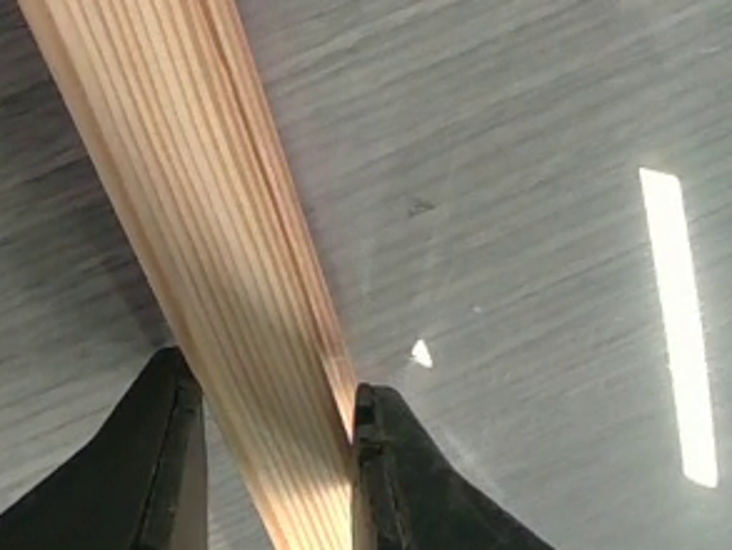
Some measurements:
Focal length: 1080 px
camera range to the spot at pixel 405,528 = 9 centimeters.
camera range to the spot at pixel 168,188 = 12 centimeters.
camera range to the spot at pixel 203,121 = 12 centimeters.
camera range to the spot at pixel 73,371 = 15 centimeters.
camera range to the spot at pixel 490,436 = 19 centimeters.
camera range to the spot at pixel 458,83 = 14 centimeters.
